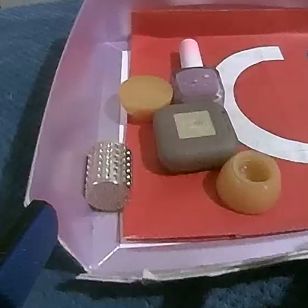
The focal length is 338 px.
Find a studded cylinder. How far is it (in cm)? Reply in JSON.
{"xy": [108, 175], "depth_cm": 16.4}
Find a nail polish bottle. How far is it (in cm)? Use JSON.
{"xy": [196, 78], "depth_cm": 23.8}
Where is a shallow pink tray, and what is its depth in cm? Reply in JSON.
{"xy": [75, 68], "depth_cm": 19.0}
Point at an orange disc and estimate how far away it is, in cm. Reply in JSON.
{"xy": [144, 96], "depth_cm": 22.7}
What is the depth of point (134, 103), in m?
0.221
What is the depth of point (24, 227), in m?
0.086
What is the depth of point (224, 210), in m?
0.180
